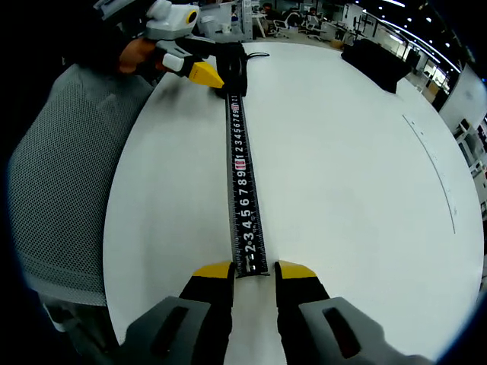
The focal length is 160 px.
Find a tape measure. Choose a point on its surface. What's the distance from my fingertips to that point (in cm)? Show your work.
Where the fingertips would meet: pixel (254, 260), depth ≈ 12.5 cm
Tape measure: pixel (247, 237), depth ≈ 12.0 cm
Ahead = object depth - fingertip depth = 12.0 - 12.5 = -0.5 cm
Right of the fingertips ≈ -0.6 cm
Down from the fingertips ≈ -2.3 cm
Straight-line distance = √(ahead² + right² + down²) = √((-0.5)² + (-0.6)² + (-2.3)²) = 2.4 cm
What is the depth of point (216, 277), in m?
0.08
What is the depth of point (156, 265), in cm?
12.4
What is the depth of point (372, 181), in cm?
15.7
